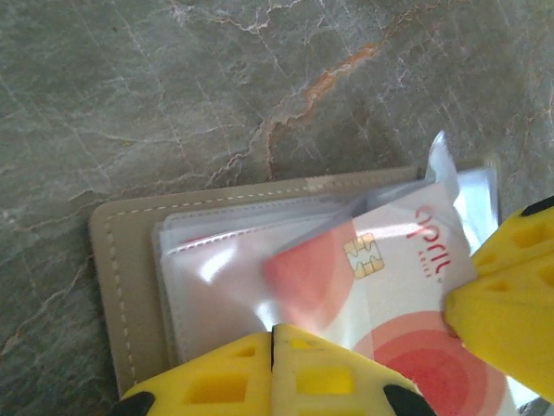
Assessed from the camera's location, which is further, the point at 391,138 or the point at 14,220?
the point at 391,138

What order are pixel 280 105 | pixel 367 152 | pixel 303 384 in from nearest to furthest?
pixel 303 384, pixel 280 105, pixel 367 152

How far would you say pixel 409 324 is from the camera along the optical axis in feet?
0.336

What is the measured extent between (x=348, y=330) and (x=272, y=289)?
2.5 cm

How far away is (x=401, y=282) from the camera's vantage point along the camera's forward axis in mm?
101

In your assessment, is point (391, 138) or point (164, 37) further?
point (391, 138)

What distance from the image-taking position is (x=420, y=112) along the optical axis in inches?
6.74

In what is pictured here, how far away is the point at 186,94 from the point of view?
0.103 meters

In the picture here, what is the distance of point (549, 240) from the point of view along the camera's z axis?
9.9 centimetres

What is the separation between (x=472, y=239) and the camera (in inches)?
5.01

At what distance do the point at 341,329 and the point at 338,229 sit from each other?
27mm

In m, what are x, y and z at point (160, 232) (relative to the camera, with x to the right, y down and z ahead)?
(-0.028, 0.006, 0.088)

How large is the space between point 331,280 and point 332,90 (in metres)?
0.076

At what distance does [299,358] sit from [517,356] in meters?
0.059

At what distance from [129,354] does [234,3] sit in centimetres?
10.7

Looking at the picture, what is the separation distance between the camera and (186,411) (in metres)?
0.059

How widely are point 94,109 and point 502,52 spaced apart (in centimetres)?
25.6

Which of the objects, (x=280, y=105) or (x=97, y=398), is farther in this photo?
(x=280, y=105)

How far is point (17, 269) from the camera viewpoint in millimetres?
74

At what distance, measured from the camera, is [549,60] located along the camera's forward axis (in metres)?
0.292

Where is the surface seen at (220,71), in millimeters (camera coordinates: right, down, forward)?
(-17, -41, 110)

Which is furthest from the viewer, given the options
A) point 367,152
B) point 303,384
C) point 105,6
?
point 367,152

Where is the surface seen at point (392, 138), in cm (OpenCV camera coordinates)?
(4.9, -2.9, 15.6)
